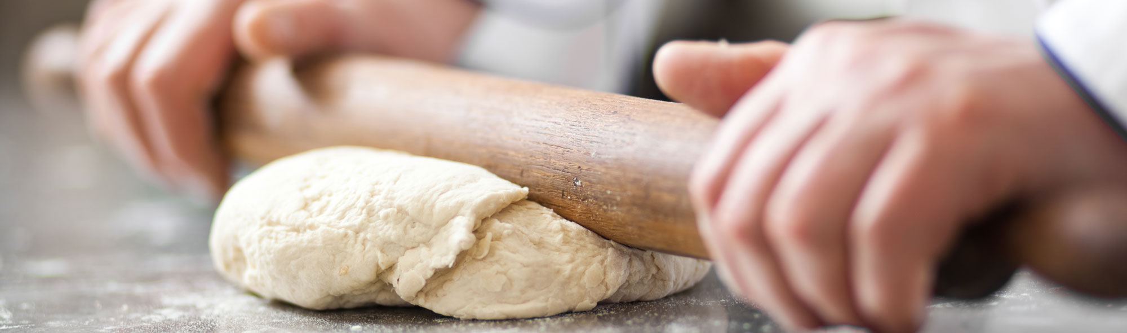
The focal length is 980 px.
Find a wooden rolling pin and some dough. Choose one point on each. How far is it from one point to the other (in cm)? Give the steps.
Wooden rolling pin: at (489, 133), depth ≈ 32.6 cm
Dough: at (420, 241), depth ≈ 29.8 cm
Offset in the image plane ≈ 3.9 cm
Depth offset = 32.6 − 29.8 = 2.8 cm
Total distance = √(offset in the image plane² + depth offset²) = √(3.9² + 2.8²) = 4.8 cm
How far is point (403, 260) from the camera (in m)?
0.30
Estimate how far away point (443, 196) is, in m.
0.30
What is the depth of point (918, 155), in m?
0.20
